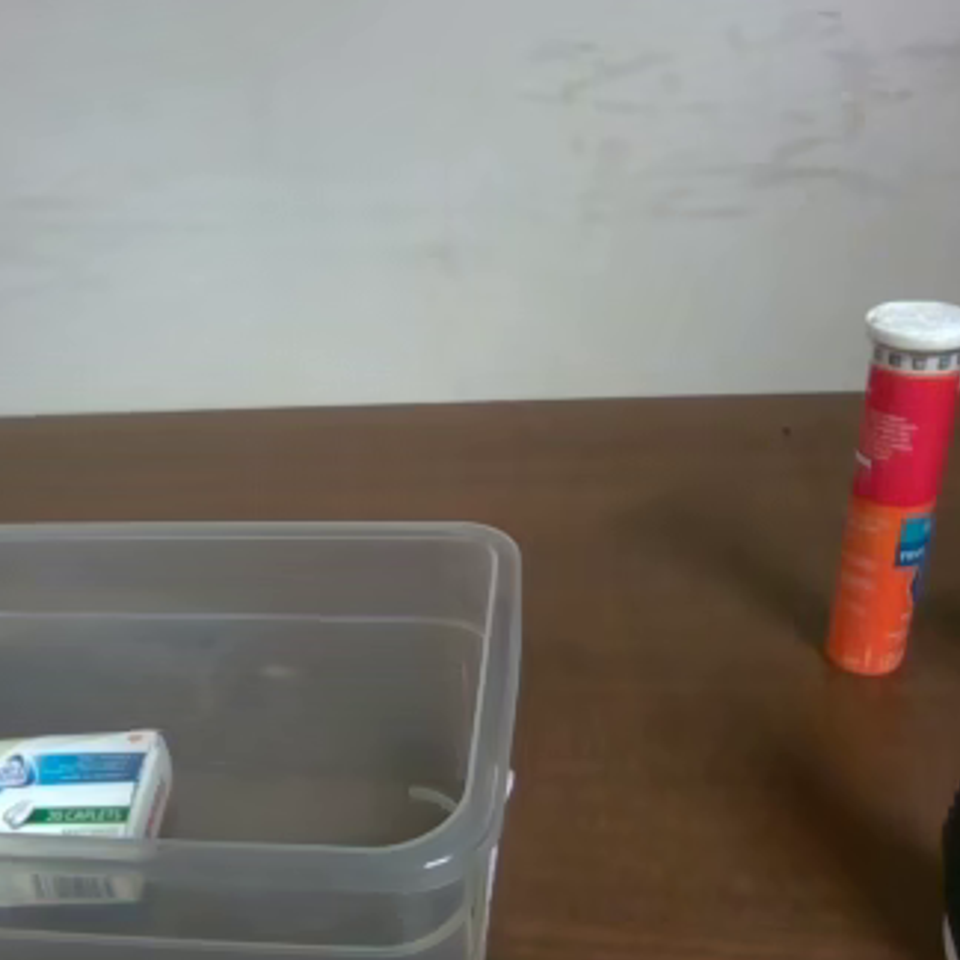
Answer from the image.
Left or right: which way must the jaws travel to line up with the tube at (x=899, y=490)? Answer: From what I can see, right.
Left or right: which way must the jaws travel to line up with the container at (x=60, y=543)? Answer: From what I can see, left.
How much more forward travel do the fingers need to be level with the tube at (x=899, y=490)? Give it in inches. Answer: 9.2 inches in the pointing direction.
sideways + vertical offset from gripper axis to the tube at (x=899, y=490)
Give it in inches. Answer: In the gripper frame, pointing the fingers straight at the tube at (x=899, y=490) calls for a shift of 6.7 inches to the right and 2.5 inches down.
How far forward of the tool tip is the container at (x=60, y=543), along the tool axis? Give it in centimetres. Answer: About 20.9 centimetres.
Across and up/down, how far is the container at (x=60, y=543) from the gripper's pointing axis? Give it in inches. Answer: Go 4.5 inches to the left and 2.8 inches down.
